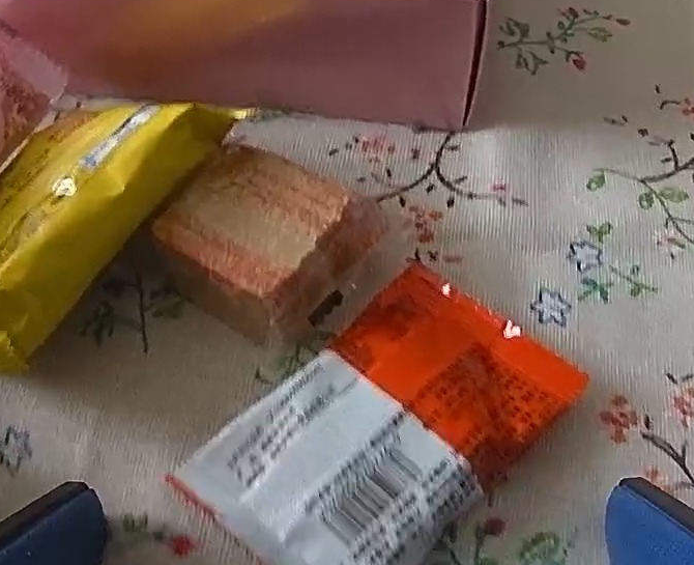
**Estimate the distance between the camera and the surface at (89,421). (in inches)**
6.3 inches.

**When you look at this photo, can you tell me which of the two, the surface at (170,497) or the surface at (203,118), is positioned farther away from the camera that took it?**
The surface at (203,118).

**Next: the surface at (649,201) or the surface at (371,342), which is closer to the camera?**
The surface at (371,342).

